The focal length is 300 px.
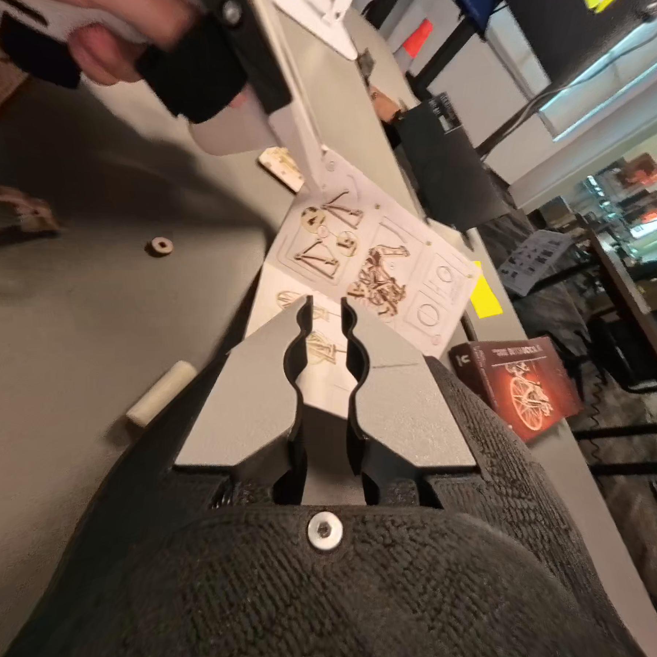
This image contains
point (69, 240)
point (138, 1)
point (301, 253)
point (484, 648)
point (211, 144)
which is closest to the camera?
point (484, 648)

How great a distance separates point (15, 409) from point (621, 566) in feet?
1.68

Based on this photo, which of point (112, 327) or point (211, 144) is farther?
point (211, 144)

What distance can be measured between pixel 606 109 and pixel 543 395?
17.856 feet

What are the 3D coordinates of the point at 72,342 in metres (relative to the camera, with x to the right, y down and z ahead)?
(-0.097, 0.005, 0.112)

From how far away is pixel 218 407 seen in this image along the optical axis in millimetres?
78

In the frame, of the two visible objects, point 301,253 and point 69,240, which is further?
point 301,253

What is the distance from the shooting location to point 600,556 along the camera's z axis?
29.3 centimetres

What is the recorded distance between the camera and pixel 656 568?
2.19 m

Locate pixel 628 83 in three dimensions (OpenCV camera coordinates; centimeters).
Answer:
(351.7, -286.2, 343.7)

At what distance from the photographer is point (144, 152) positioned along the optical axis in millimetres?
163

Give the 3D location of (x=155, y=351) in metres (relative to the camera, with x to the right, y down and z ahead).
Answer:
(-0.075, 0.010, 0.128)

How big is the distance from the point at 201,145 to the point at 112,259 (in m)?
0.08

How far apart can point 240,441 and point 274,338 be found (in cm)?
4.2

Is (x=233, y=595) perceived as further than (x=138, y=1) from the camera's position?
No

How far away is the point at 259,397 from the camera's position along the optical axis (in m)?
0.08

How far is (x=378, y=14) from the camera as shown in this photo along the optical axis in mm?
1261

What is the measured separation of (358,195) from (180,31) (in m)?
0.12

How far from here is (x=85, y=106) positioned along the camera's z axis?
0.15 meters

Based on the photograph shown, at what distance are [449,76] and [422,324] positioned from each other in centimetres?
391.6

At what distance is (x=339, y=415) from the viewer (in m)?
0.16

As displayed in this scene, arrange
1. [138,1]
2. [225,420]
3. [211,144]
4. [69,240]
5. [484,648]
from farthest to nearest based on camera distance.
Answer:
[211,144] > [69,240] > [138,1] > [225,420] > [484,648]

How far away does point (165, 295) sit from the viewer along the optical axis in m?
0.14
